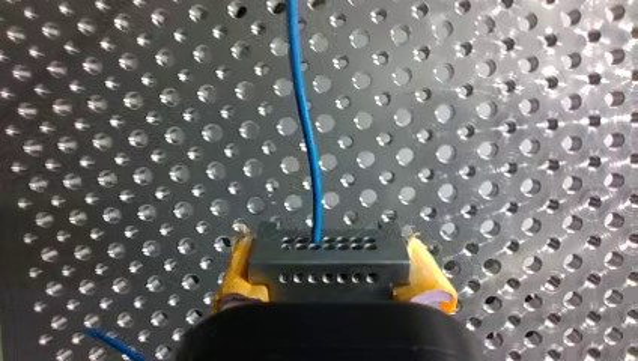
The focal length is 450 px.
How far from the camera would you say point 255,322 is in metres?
0.082

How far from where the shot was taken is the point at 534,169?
0.228 m

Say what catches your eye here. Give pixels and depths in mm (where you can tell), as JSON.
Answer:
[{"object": "dark connector block", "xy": [325, 256], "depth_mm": 116}, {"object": "blue cable", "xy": [304, 128]}]

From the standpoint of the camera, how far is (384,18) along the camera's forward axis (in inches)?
8.84

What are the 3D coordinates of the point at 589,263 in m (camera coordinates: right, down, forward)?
(0.136, 0.036, 0.232)

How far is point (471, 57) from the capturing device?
0.223 metres

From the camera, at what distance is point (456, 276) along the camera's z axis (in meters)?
0.238

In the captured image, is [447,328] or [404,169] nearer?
[447,328]

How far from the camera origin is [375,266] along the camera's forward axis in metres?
0.113

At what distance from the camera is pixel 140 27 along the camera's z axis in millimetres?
235

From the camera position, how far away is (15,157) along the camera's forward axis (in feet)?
0.819

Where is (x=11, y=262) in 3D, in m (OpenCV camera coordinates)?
(-0.176, 0.039, 0.258)

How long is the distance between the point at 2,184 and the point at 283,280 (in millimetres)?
218

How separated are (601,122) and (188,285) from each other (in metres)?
0.229

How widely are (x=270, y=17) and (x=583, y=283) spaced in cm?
20.9

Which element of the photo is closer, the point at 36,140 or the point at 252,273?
the point at 252,273

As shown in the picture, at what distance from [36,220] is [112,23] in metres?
0.116

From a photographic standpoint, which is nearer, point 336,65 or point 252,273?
point 252,273
